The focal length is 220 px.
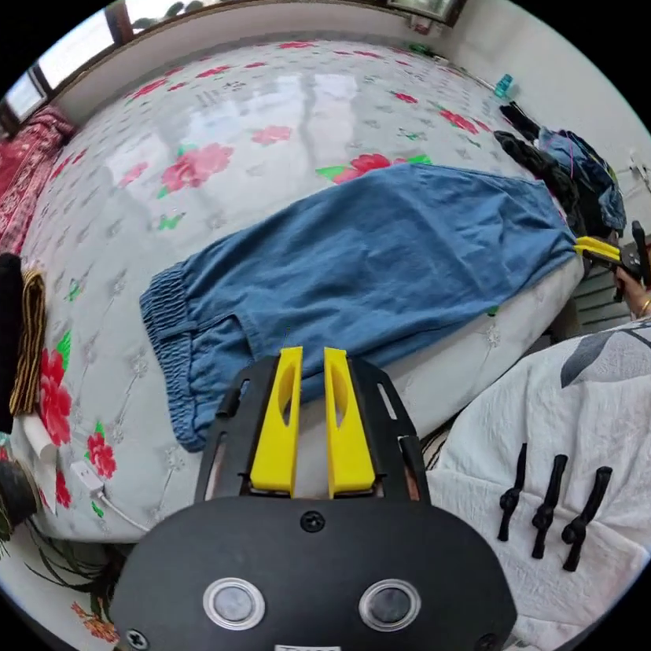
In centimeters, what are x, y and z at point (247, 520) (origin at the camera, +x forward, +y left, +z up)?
(3.9, 1.9, -4.8)

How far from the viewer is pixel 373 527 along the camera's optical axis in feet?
0.129

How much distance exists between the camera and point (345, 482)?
5.7 centimetres

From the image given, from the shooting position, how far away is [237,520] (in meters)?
0.038

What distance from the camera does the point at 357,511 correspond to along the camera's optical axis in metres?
0.043

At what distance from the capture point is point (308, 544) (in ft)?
0.115

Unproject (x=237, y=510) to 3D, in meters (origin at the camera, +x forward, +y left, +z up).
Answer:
(0.041, 0.023, -0.047)

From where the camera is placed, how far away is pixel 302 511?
0.043 m

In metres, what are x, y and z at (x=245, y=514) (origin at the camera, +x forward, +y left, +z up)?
(0.040, 0.020, -0.047)

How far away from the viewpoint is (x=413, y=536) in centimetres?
3.6

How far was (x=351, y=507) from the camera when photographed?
1.73 inches

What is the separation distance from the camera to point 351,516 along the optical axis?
0.042 meters
